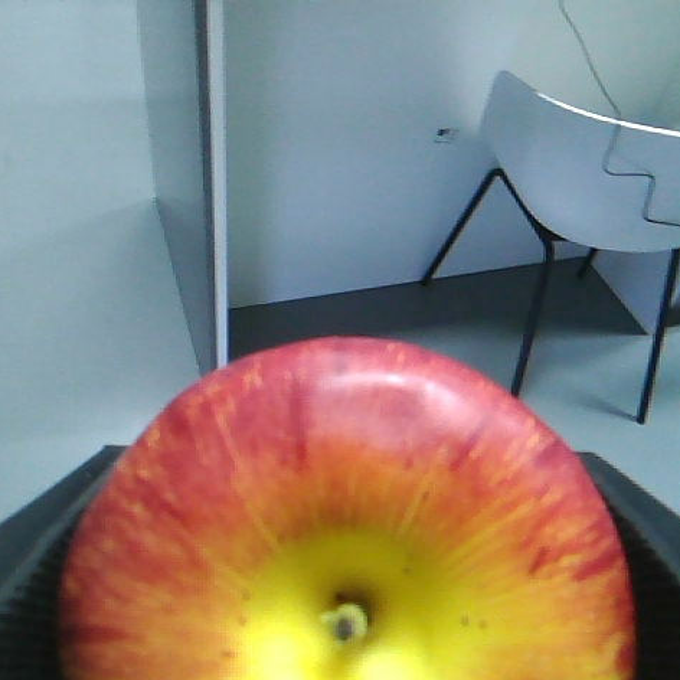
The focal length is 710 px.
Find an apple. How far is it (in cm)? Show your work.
Pixel: (345, 515)
Edge pixels: (85, 514), (607, 514)
Apparent size = 607 - 85 = 522 px
Actual size ≈ 6.8 cm
Distance = focal length × actual size / apparent size = 710 × 6.8 / 522 = 9.2 cm
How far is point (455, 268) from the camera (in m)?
1.944
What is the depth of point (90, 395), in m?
1.542
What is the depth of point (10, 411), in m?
1.494
